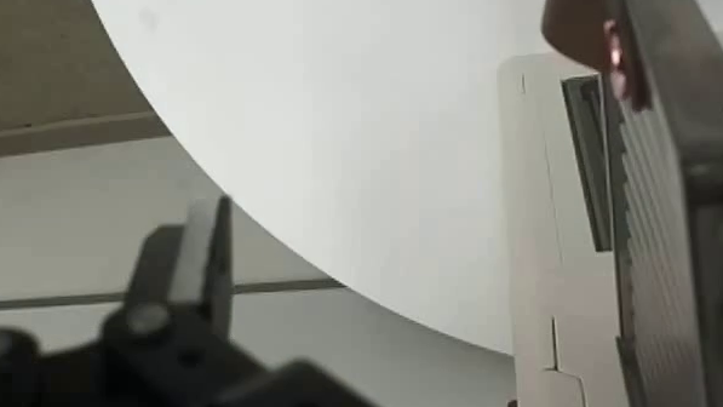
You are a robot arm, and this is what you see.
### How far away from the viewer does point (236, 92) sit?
Approximately 71 centimetres

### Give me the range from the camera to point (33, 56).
Approximately 170 centimetres

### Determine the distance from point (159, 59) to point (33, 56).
Approximately 111 centimetres

